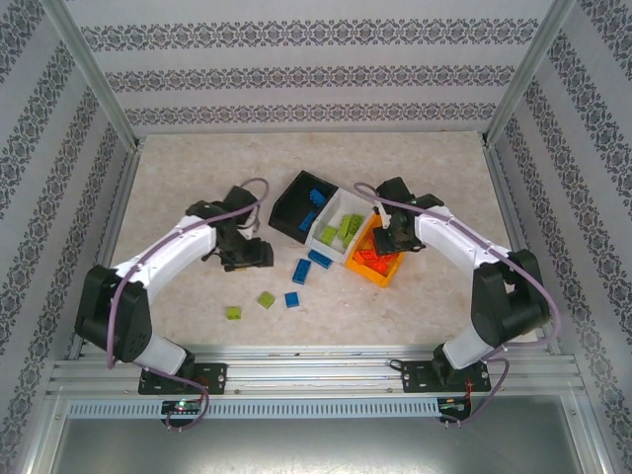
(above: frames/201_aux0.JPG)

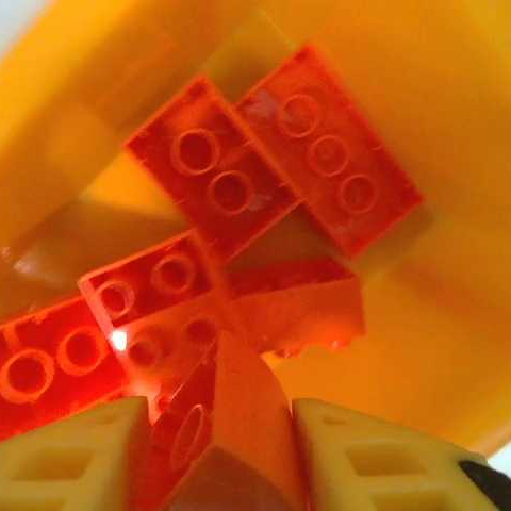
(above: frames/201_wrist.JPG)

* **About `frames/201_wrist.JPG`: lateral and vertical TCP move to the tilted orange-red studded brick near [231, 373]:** 0.3 centimeters right / 1.4 centimeters up
